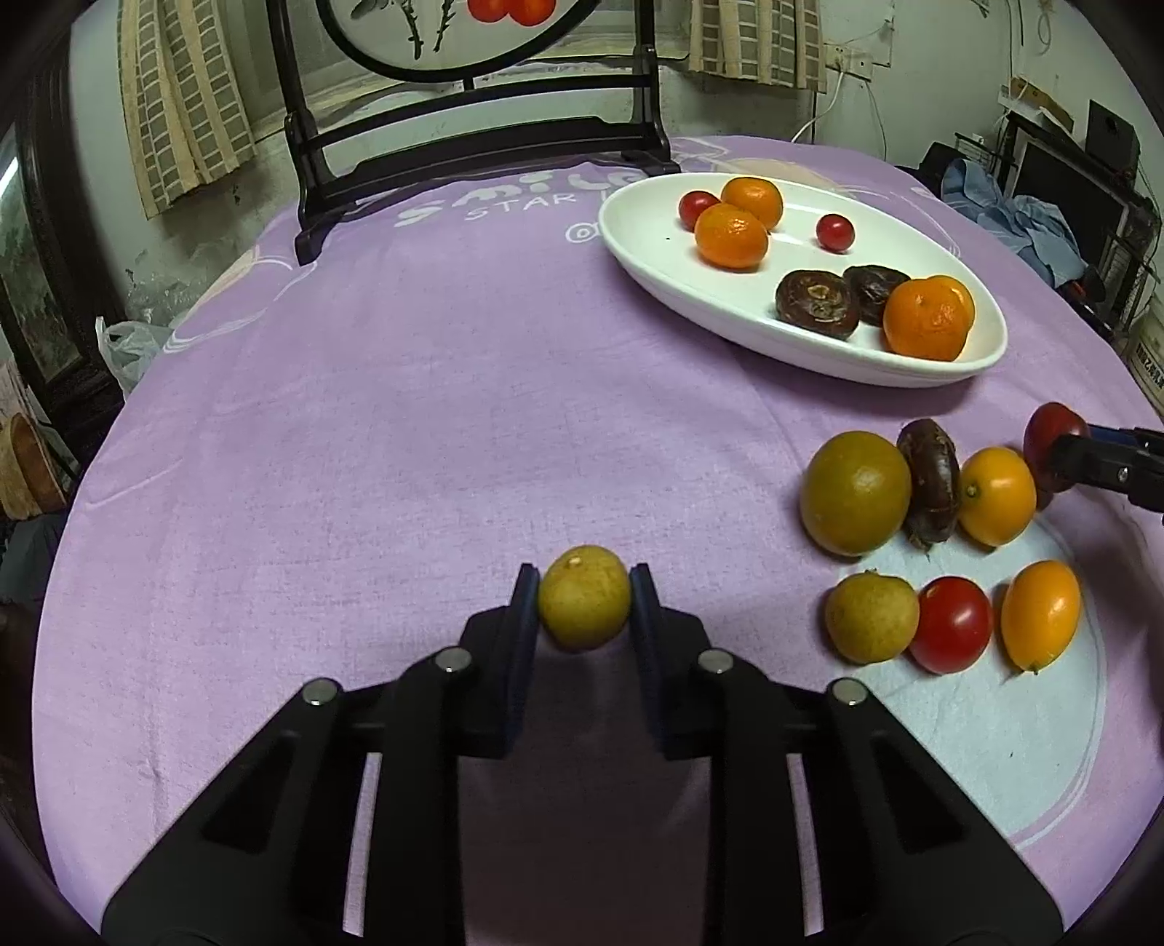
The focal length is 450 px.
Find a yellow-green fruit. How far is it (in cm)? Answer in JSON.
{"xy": [583, 596], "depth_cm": 10.5}
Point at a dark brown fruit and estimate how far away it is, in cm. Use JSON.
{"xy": [814, 300], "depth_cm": 17.4}
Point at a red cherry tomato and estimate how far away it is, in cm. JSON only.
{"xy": [955, 602], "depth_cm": 8.9}
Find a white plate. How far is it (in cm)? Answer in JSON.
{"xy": [644, 234], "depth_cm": 25.3}
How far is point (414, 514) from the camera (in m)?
0.145
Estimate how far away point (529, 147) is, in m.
0.357
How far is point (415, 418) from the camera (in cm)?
17.3
